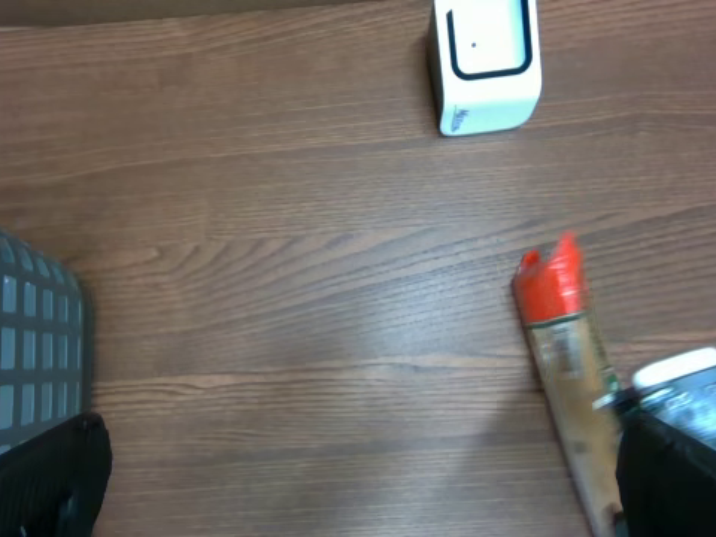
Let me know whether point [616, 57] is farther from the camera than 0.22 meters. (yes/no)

yes

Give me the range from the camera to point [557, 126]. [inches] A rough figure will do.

It's about 19 inches away.

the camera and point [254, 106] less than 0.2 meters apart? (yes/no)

no

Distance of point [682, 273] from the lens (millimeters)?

Its depth is about 459 millimeters.

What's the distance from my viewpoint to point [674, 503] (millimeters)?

Its depth is about 72 millimeters.

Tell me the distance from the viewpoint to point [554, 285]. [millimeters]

Roughly 405 millimeters from the viewpoint.

